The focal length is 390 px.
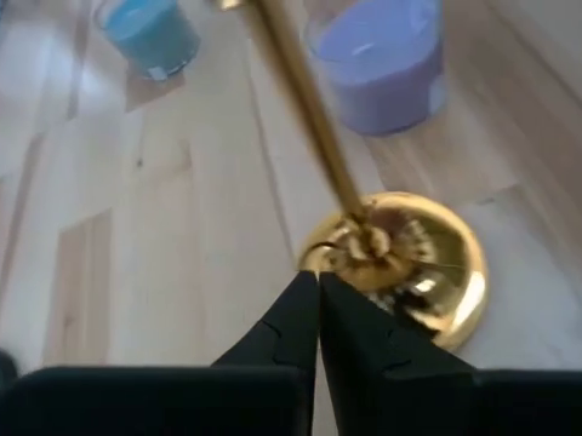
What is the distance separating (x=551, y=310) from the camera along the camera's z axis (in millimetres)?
118

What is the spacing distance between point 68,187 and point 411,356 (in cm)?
23.9

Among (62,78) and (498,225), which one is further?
(62,78)

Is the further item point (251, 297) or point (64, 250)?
point (64, 250)

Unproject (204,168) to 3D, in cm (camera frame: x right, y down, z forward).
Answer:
(-4.5, -2.5, 20.1)

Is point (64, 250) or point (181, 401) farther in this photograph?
point (64, 250)

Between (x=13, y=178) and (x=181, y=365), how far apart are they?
20.6cm

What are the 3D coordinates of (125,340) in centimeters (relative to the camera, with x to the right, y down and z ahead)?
(-7.2, 5.3, 16.8)

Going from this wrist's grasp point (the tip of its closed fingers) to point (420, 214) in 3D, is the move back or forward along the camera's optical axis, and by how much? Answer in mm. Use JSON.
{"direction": "forward", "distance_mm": 25}

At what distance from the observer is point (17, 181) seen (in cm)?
26.2

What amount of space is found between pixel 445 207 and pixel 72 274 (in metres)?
0.18

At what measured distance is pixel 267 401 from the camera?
3.4 centimetres

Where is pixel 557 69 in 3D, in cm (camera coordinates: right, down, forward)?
(10.4, -5.8, 15.5)

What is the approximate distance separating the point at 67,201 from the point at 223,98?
0.368 ft

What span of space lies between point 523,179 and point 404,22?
2.88 inches

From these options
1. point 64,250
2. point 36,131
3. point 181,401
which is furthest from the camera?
point 36,131

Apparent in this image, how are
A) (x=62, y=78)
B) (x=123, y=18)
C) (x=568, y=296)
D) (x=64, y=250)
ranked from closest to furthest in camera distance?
(x=568, y=296) < (x=64, y=250) < (x=123, y=18) < (x=62, y=78)

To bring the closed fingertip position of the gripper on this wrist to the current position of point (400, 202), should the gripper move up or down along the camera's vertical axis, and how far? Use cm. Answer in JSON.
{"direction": "up", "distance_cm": 2.5}

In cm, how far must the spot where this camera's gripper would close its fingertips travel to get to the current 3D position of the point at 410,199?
5.2

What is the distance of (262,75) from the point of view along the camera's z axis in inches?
8.66

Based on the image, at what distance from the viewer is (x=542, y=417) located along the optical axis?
1.41 inches

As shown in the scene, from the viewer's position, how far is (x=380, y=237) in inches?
4.90

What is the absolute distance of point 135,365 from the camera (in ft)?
0.53

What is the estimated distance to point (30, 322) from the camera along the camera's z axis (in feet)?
0.64

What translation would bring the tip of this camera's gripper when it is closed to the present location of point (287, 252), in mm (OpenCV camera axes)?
(-9, -5, 50)

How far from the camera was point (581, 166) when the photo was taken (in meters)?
0.13

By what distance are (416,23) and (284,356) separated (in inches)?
5.43
